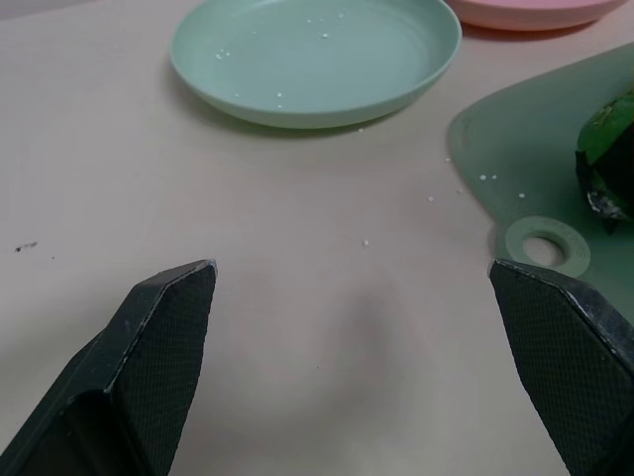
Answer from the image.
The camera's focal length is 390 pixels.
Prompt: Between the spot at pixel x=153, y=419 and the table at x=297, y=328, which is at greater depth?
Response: the table at x=297, y=328

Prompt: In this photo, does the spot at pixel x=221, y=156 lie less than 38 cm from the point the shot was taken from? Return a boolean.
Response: true

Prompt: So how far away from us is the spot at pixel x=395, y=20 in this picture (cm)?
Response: 30 cm

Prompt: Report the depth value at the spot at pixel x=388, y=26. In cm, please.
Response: 29 cm

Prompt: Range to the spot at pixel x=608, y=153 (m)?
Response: 0.16 m

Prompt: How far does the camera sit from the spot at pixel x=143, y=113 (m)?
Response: 0.25 m

